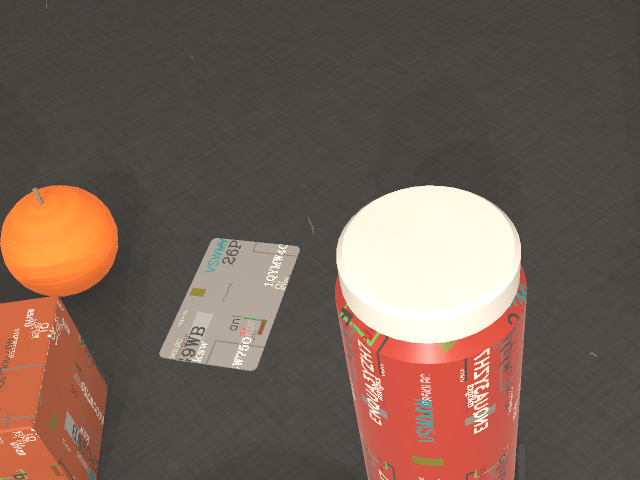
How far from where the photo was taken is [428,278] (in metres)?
0.255

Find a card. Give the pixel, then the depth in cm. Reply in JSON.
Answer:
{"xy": [231, 304], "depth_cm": 45.7}

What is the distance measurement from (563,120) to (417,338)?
31.7 cm

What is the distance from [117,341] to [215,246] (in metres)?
0.079

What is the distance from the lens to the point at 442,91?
0.564 meters

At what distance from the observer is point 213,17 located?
0.668 m

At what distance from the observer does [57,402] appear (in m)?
0.359

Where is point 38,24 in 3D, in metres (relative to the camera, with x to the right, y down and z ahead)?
(-0.231, -0.177, 0.696)

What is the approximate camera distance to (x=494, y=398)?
0.281 m

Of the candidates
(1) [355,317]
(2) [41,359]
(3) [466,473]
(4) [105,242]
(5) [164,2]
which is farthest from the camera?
(5) [164,2]

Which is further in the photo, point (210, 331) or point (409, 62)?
point (409, 62)

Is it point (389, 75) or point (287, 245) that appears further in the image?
point (389, 75)

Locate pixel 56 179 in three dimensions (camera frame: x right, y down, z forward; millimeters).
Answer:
(-172, -39, 552)

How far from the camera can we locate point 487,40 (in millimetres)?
598

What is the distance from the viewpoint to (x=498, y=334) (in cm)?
26.1

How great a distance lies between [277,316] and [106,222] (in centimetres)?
10.6

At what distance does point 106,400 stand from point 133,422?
21 mm

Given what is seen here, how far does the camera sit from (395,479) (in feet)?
1.052
